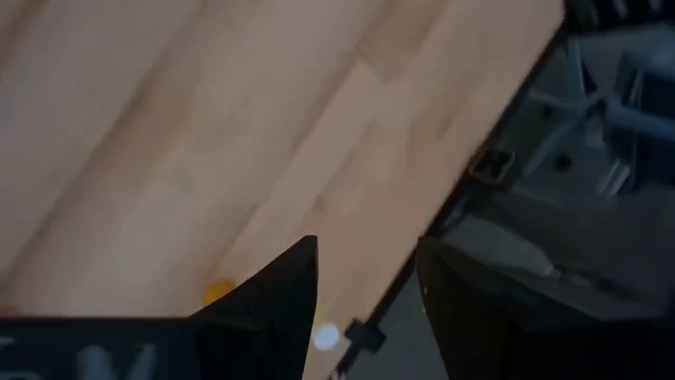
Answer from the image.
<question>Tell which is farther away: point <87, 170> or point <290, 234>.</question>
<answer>point <290, 234></answer>
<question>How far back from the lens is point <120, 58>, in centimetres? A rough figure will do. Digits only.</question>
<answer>26</answer>
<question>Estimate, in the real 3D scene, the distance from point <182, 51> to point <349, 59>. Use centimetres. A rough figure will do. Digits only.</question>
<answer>15</answer>
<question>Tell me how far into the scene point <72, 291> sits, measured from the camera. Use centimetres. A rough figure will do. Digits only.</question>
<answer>28</answer>
